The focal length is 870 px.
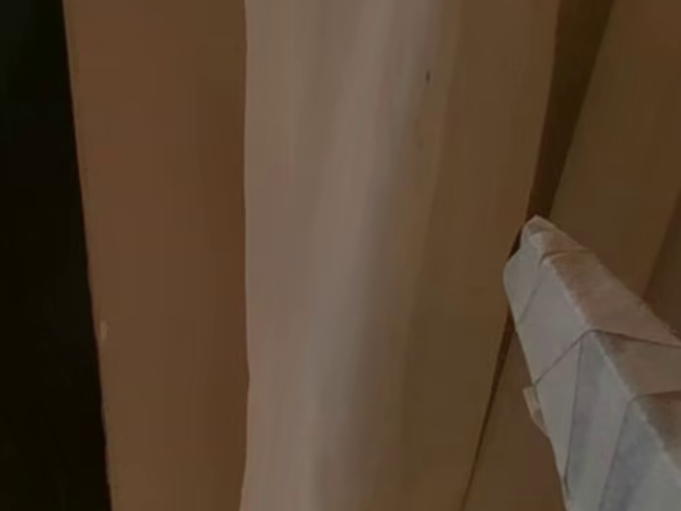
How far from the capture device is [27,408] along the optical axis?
1.802ft

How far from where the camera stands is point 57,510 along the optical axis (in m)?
0.612

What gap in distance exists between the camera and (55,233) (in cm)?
47.8

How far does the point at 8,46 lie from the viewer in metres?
0.413

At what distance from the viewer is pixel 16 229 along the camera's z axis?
47.1 centimetres
